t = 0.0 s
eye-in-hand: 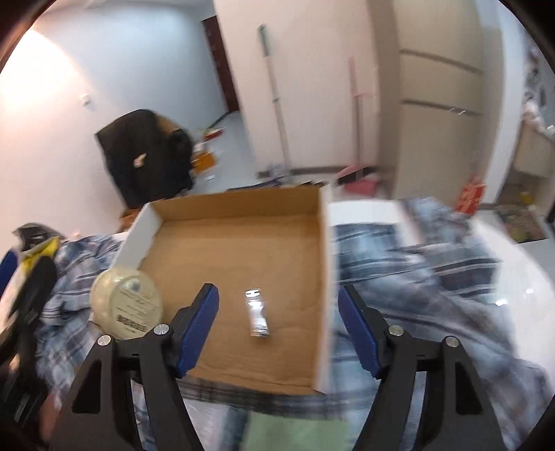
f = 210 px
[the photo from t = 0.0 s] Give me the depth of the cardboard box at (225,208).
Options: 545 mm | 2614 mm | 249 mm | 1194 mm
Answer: 249 mm
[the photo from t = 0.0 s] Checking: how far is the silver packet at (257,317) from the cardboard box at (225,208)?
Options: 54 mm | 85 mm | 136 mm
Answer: 136 mm
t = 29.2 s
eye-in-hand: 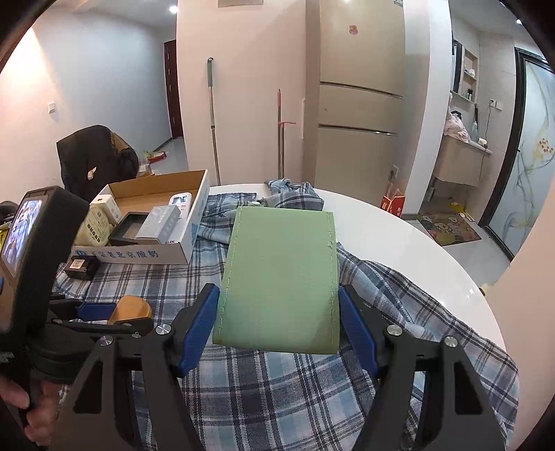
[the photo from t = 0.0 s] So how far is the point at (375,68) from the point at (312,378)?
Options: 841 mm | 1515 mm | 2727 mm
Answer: 1515 mm
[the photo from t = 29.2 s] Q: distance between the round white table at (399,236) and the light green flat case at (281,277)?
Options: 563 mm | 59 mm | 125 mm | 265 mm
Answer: 265 mm
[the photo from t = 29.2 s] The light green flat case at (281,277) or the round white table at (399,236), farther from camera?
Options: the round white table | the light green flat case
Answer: the round white table
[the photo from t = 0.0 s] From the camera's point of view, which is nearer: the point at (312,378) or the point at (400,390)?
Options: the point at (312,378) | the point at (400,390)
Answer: the point at (400,390)
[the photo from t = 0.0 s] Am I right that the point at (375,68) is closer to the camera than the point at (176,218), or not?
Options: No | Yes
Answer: No
